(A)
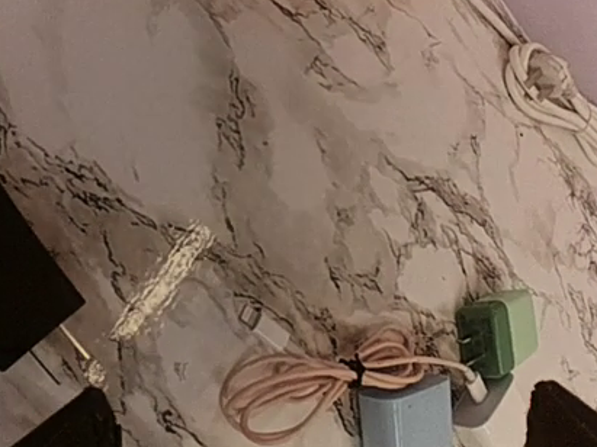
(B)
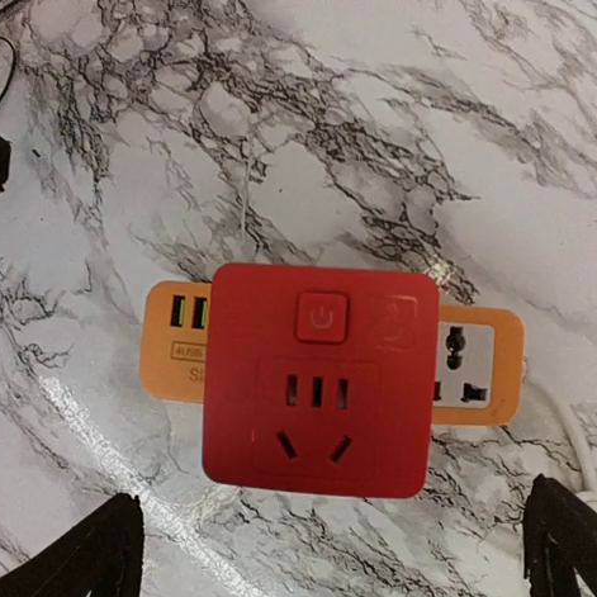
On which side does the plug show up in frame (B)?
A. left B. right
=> B
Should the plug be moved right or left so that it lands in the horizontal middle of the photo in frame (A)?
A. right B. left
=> B
